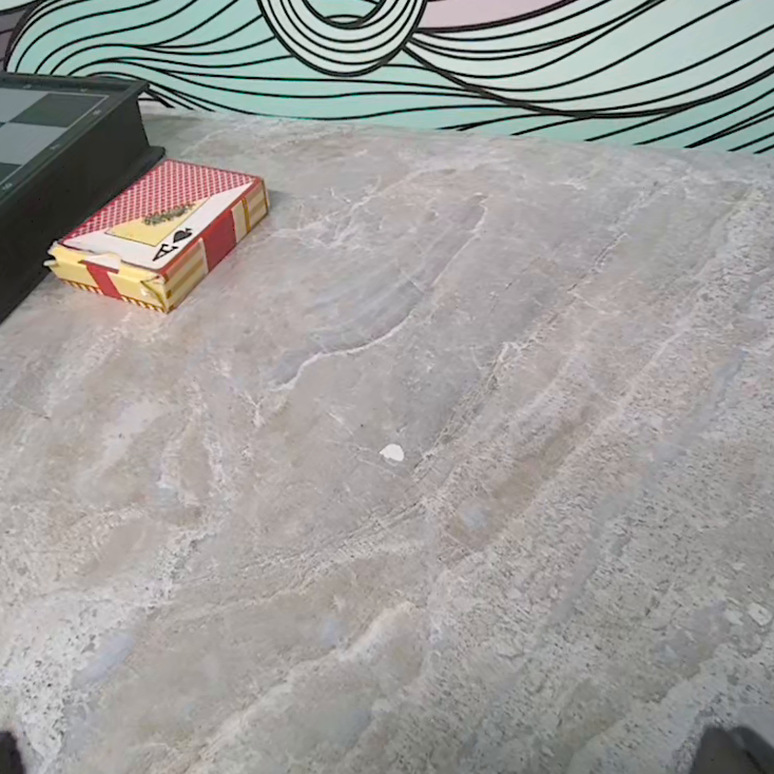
how long the box near (169,230) is?
Answer: roughly 0.097 m
